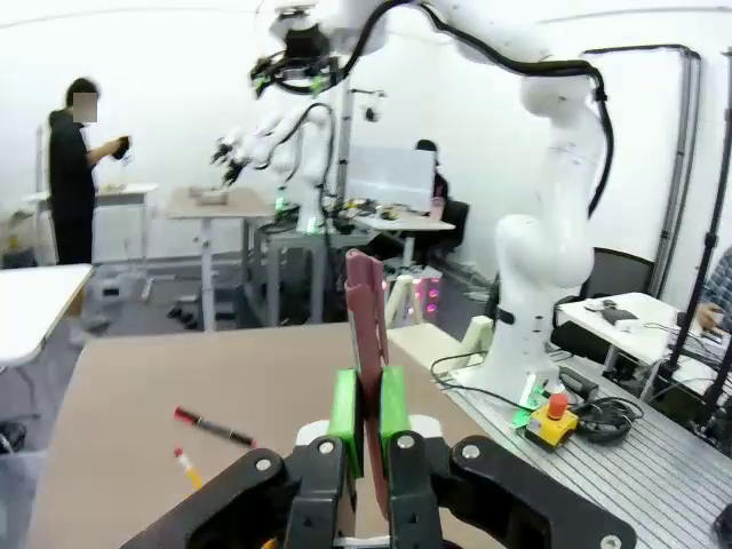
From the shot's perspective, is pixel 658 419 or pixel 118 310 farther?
pixel 118 310

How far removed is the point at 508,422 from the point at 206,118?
3561mm

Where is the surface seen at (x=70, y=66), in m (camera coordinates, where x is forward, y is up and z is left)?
(2.552, 1.859, 2.608)

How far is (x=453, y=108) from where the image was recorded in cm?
379.6

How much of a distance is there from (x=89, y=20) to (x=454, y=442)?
4.044 meters

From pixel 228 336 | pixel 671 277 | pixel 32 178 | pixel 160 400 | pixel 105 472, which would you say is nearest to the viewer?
pixel 105 472

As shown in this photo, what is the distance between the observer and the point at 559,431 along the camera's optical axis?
0.695m

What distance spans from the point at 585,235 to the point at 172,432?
2.464 ft

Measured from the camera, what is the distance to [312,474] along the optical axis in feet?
0.313

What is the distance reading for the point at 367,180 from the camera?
8.594ft

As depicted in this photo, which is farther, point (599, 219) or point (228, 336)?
point (599, 219)

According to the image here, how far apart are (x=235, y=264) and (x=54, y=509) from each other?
3.822m

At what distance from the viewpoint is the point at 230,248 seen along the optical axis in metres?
4.119

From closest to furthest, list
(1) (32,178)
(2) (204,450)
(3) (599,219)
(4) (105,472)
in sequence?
(4) (105,472)
(2) (204,450)
(3) (599,219)
(1) (32,178)

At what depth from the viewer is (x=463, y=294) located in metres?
4.021

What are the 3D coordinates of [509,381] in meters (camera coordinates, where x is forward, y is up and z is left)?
(0.843, -0.214, -0.296)

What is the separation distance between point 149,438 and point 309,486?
1.603 ft

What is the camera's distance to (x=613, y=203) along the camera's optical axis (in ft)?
7.383

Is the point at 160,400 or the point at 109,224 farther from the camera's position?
the point at 109,224

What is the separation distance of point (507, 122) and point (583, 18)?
116.0cm

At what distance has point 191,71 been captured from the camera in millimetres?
3105

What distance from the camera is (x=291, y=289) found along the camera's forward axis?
2.864 m

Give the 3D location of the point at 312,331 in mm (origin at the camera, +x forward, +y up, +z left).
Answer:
(835, -100, 120)
